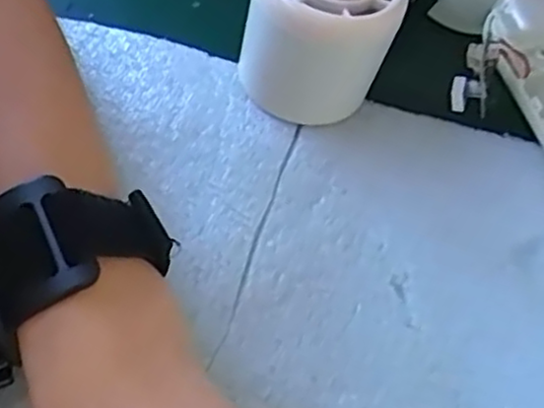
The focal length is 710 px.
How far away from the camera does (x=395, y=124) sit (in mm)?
302

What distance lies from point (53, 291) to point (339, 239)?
0.390 ft

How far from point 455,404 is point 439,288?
0.134ft

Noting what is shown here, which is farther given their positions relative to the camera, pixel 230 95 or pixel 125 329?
pixel 230 95

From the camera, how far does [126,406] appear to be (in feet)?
0.577

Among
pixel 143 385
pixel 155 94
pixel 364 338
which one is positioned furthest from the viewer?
pixel 155 94

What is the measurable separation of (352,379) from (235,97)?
4.74 inches

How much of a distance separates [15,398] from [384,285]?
0.136 metres

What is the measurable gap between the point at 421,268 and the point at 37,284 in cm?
14.5

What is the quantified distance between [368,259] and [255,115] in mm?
72

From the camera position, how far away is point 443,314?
26.9 cm

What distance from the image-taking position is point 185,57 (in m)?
0.303

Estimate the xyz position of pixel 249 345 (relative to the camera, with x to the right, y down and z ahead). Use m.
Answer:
(-0.008, 0.050, 0.253)

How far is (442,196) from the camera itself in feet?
0.935

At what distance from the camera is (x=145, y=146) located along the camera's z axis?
0.280m

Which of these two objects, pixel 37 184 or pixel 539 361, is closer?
pixel 37 184

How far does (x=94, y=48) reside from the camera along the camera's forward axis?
298 mm

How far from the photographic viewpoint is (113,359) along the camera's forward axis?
0.597 ft

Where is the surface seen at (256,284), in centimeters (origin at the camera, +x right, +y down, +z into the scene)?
(-0.6, 2.9, 26.0)

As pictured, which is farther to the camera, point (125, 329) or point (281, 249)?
point (281, 249)

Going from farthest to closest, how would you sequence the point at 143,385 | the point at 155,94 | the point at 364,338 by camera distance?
the point at 155,94 > the point at 364,338 > the point at 143,385

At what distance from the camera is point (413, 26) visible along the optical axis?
0.343m

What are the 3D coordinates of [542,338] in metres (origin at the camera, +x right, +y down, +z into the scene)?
(0.096, 0.048, 0.273)
